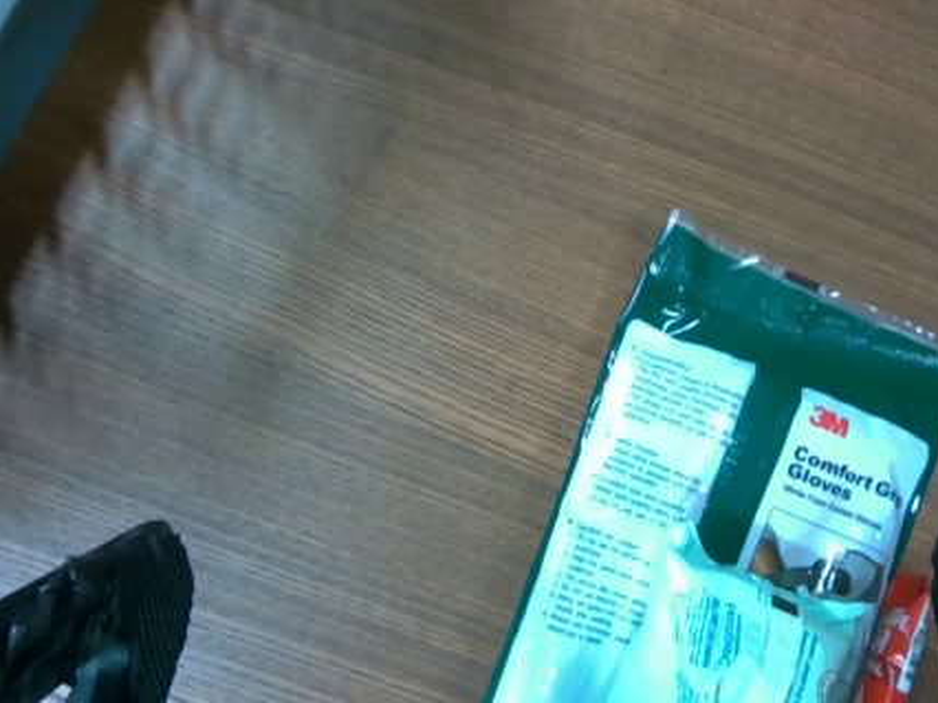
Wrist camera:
(1) I need the approach-axis distance from the fingertips to the red packet.
Solution: 9.9 cm
(2) wrist cam says up or down from the tool axis for the red packet?
Solution: Down
(3) The red packet, relative to the gripper: left side or right side?
Solution: Right
